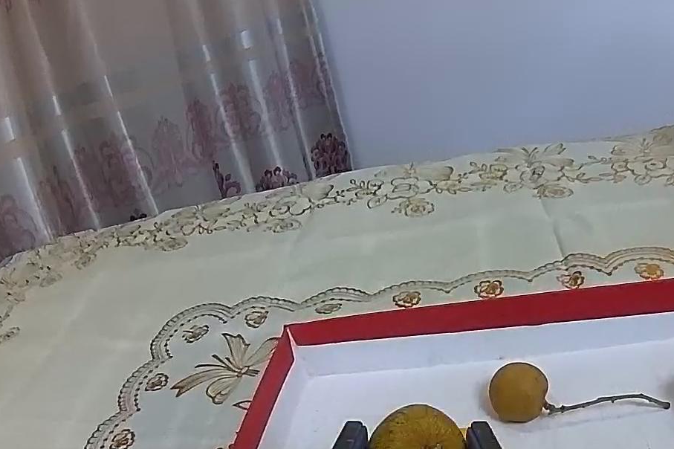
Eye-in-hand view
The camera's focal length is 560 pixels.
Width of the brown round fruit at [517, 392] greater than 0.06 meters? No.
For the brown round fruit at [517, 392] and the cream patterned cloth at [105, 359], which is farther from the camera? cream patterned cloth
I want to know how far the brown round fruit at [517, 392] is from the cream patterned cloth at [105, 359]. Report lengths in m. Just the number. 0.300
